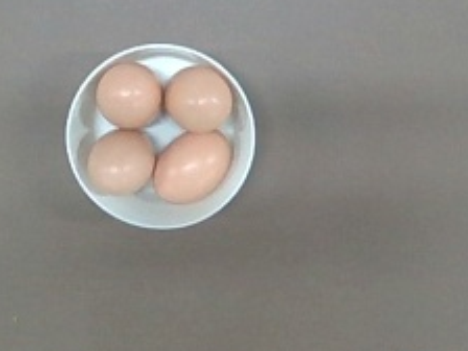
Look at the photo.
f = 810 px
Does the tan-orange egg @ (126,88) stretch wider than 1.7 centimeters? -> Yes.
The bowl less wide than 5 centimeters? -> No.
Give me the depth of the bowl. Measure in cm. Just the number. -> 52.1
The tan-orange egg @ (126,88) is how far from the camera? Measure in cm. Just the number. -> 49.8
